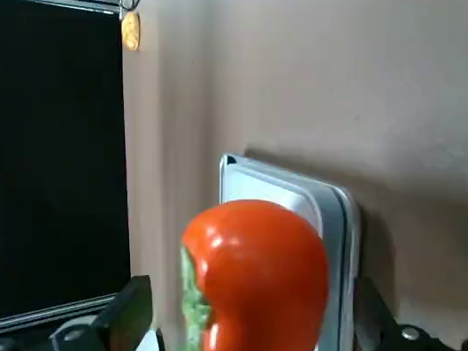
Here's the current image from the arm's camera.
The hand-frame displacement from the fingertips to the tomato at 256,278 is 0.1in right, 0.3in up and 0.6in back.
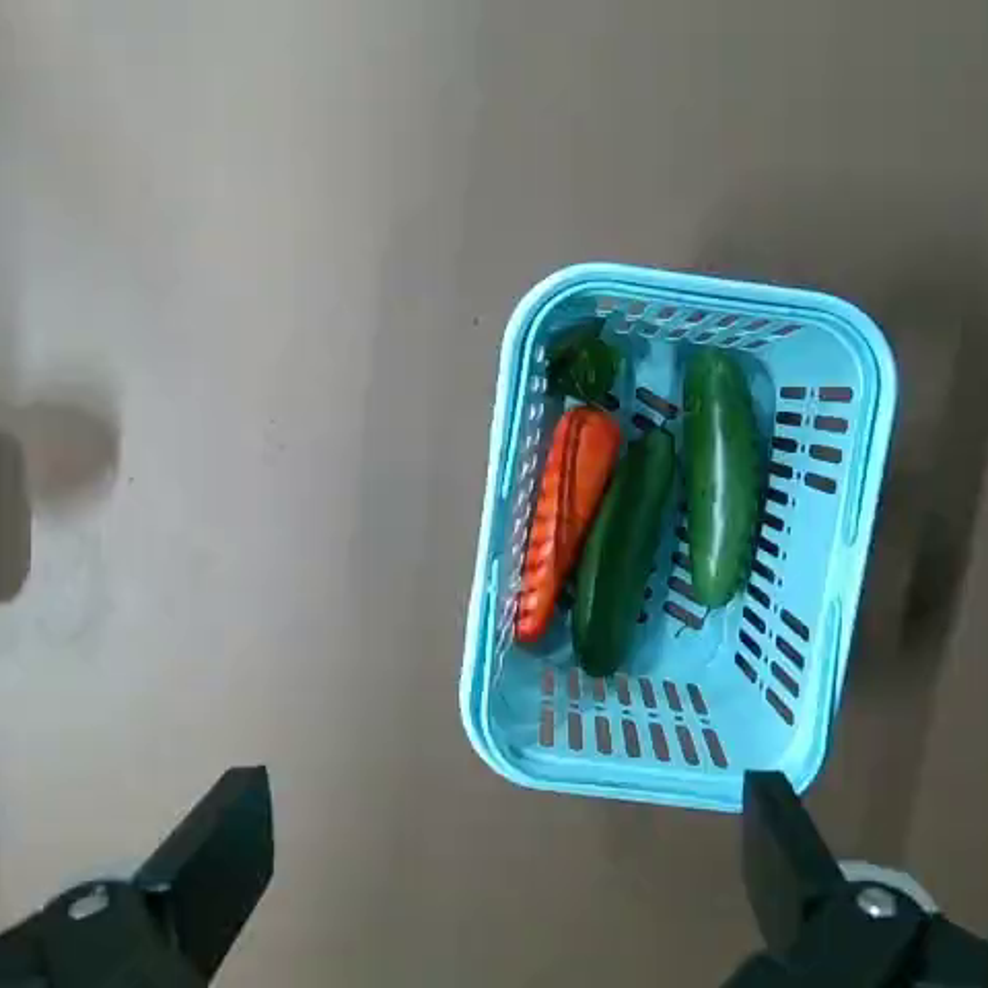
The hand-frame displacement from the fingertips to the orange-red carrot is 0.4in right, 0.1in up and 14.5in forward.
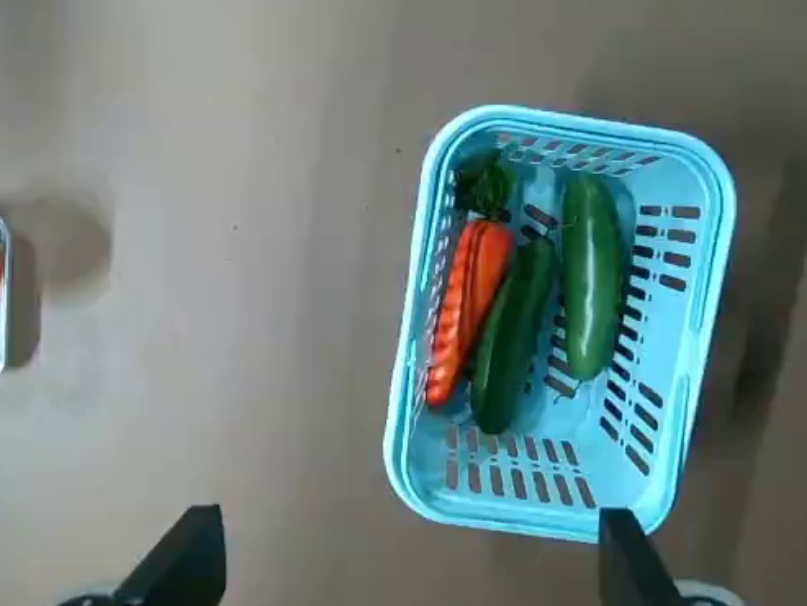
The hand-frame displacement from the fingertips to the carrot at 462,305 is 0.7in right, 0.0in up and 14.5in forward.
